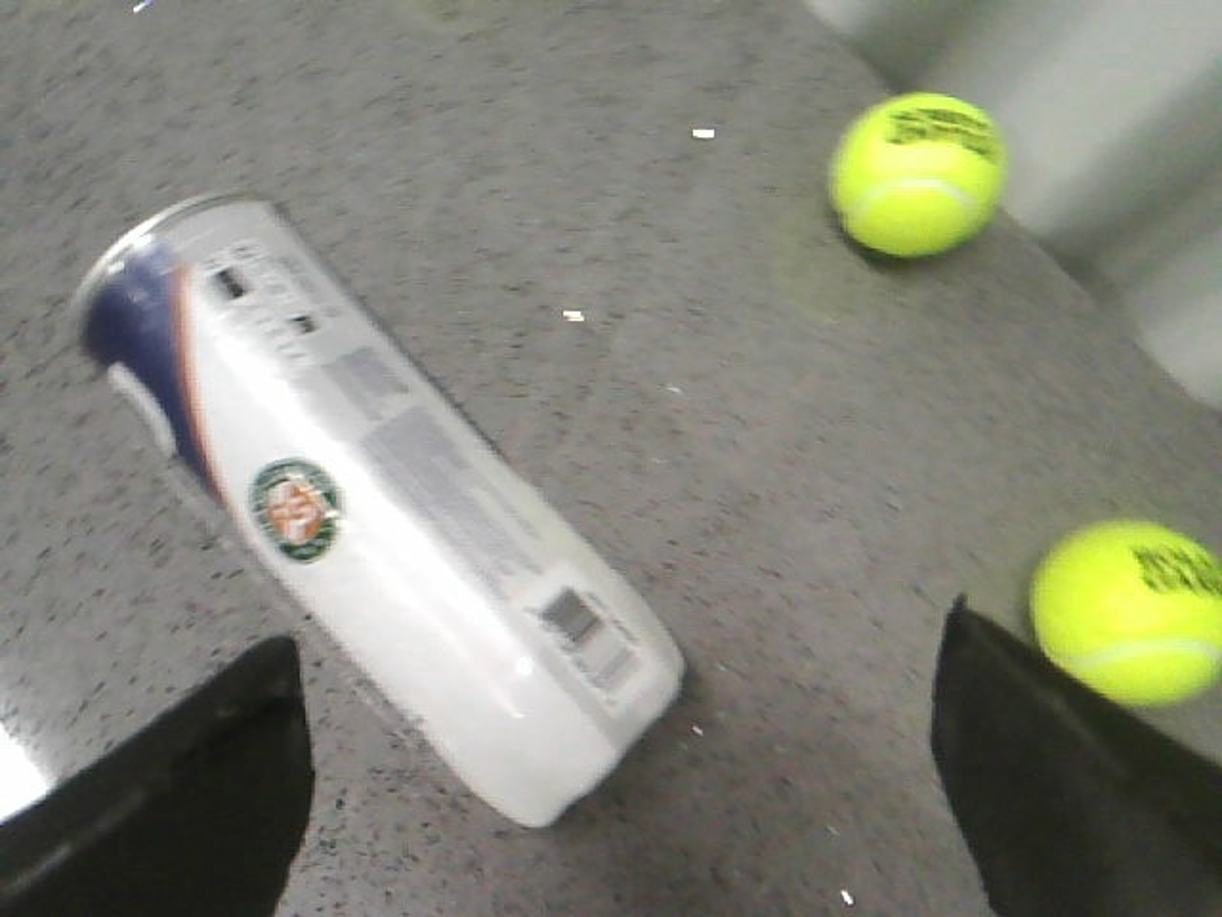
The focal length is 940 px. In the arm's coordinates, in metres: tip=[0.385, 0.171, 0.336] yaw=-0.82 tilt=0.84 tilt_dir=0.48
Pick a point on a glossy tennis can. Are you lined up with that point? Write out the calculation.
Glossy tennis can: at (468, 600)
Where the gripper would land if lowered vertically: (438, 813)
Error right in the image ≈ -0.002 m
Error up in the image ≈ 0.049 m
Image right, in the arm's axes = (cos(yaw), sin(yaw)) = (cos(-0.82), sin(-0.82)) = (0.682, -0.731)
Image up, in the arm's axes = (-sin(yaw), cos(yaw)) = (0.731, 0.682)
Move = error right * image right + error up * image up = -0.002 * (0.682, -0.731) + 0.049 * (0.731, 0.682) = (0.034, 0.035) m
New position = tip + move = (0.385, 0.171) + (0.034, 0.035) = (0.419, 0.206) m
Length of the move = sqrt(0.034^2 + 0.035^2) = 0.049 m
Lined up (within 0.02 m)? 0.049 >= 0.02, so no
